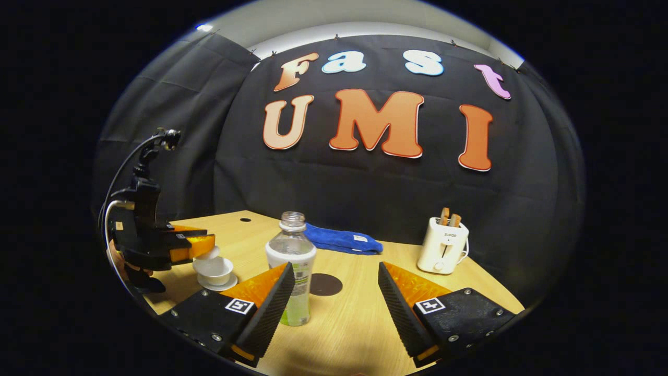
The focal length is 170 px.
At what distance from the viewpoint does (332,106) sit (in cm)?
61.6

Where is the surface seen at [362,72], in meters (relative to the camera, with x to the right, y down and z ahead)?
(0.120, -0.606, 0.562)

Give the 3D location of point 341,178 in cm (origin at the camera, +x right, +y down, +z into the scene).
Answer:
(2.3, -6.0, 63.9)

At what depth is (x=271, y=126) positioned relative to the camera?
27.72 inches

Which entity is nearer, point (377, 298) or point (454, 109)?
point (377, 298)

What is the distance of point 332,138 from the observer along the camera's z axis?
628mm

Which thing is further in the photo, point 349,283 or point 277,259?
point 349,283

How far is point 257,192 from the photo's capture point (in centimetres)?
77.9

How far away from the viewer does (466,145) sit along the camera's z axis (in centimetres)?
44.9

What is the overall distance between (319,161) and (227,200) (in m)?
0.616

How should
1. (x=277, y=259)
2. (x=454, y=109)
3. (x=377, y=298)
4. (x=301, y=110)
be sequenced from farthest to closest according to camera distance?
(x=301, y=110)
(x=454, y=109)
(x=377, y=298)
(x=277, y=259)

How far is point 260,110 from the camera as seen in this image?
74.1cm

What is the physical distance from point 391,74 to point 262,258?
2.969 feet

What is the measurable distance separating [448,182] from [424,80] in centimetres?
49.1

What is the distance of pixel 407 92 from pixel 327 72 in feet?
1.320

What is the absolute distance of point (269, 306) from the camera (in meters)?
0.074

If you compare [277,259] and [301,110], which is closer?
[277,259]

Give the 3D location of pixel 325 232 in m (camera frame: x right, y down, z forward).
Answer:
(-0.037, 0.171, 0.607)

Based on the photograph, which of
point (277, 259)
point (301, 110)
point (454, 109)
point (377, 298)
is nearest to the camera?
point (277, 259)

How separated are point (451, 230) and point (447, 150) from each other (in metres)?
0.325

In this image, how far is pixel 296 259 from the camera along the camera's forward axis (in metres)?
0.169

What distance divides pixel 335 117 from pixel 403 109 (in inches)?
10.75

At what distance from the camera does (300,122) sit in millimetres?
660
